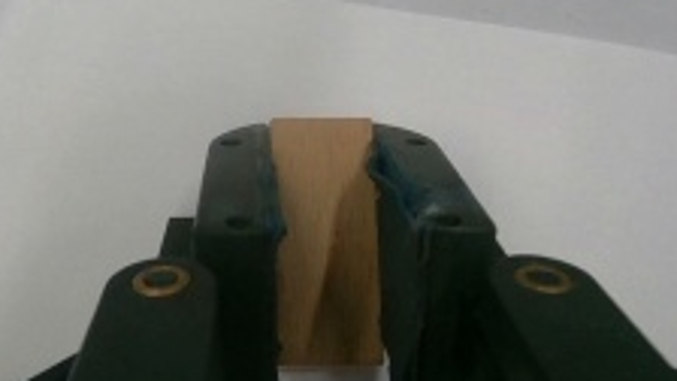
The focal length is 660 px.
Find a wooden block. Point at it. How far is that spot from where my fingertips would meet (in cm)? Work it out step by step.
Where the fingertips would meet: pixel (313, 198), depth ~ 10.8 cm
Wooden block: pixel (324, 234), depth ~ 10.1 cm
Ahead = object depth - fingertip depth = 10.1 - 10.8 = -0.7 cm
Right of the fingertips ~ 0.1 cm
Down from the fingertips ~ 0.6 cm
Total distance = sqrt(ahead**2 + right**2 + down**2) = sqrt((-0.7)**2 + 0.1**2 + 0.6**2) = 0.9 cm
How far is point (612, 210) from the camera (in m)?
0.11
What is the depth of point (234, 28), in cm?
12.5
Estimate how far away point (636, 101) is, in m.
0.12
